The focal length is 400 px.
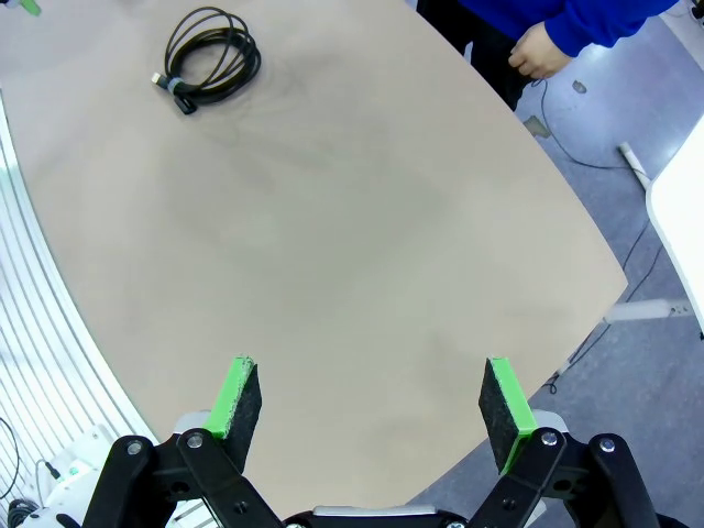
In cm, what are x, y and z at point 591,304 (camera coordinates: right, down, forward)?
(32.1, 4.1, 46.5)

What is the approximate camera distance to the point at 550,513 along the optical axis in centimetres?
132.7

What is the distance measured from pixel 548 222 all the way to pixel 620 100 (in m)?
1.873

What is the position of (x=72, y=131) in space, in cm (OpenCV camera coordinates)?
(-38.2, -19.5, 42.4)

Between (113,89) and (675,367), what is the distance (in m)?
2.340

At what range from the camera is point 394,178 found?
457 mm

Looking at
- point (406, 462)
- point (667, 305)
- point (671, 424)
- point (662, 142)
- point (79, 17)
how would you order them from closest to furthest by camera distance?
point (406, 462) → point (79, 17) → point (667, 305) → point (671, 424) → point (662, 142)

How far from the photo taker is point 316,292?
43.0cm

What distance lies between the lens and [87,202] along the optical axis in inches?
16.36

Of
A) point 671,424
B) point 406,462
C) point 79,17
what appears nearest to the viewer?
point 406,462

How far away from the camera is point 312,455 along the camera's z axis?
406mm

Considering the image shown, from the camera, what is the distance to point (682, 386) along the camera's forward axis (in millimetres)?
1475

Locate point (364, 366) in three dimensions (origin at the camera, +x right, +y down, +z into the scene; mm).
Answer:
(15, 101, 425)

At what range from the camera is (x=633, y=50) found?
172.3cm

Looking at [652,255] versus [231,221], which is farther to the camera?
[652,255]

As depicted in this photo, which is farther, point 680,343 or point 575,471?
point 680,343

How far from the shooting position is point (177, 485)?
9.1cm

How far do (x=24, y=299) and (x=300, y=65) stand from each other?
59.7 centimetres

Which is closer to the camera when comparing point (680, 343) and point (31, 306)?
point (31, 306)

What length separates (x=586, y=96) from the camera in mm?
1606

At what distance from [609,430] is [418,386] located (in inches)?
61.02

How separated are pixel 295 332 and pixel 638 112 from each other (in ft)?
7.378

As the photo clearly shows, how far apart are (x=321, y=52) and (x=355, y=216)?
236 mm
